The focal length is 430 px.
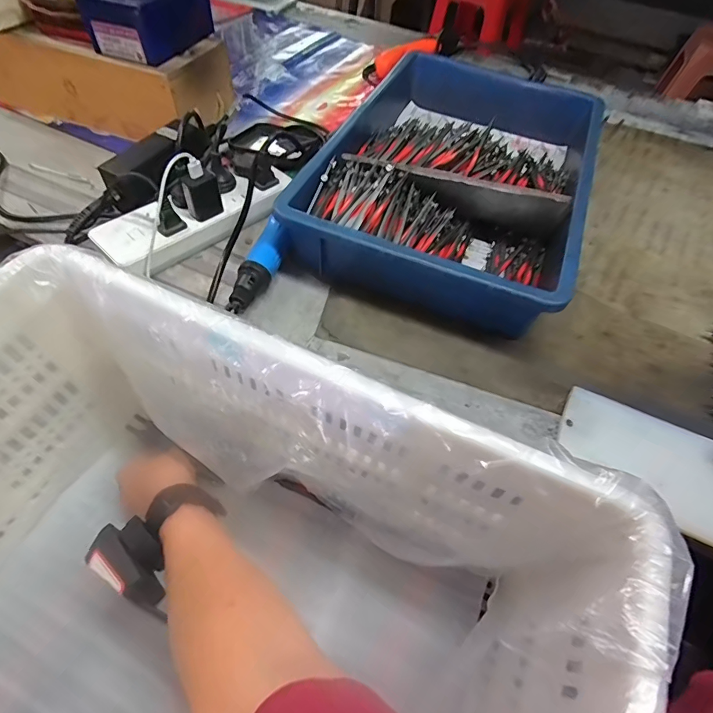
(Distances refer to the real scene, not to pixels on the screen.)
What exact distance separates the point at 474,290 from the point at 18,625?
503 mm

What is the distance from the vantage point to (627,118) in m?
0.739

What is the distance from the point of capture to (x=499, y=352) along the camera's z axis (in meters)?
0.427

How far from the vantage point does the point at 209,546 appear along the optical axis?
306 mm

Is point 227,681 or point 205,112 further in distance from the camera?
point 205,112

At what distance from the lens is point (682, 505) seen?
340mm

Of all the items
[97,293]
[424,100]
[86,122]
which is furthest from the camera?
[424,100]

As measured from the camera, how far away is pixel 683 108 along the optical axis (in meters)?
0.770

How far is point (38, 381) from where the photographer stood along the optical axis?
37.7cm

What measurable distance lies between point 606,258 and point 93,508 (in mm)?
638

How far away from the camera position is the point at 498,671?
12.66 inches

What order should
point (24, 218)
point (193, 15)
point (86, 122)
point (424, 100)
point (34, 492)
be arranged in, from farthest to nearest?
point (424, 100) > point (86, 122) > point (193, 15) > point (24, 218) > point (34, 492)

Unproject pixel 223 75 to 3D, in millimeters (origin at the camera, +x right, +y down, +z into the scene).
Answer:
(-191, -403, 614)

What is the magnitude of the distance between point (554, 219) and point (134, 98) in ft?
1.772

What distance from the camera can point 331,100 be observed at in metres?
0.724

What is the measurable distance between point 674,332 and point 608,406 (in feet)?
0.499

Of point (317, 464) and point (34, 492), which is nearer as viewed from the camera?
point (317, 464)

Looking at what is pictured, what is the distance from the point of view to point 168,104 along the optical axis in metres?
0.532

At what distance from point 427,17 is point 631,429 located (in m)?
2.567

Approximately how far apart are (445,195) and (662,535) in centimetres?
38.9

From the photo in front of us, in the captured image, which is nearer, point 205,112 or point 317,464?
point 317,464

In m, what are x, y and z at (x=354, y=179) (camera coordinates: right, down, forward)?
(-0.002, -0.189, 0.459)

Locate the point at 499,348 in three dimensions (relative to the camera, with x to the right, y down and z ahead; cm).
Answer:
(14.3, -0.8, 42.9)
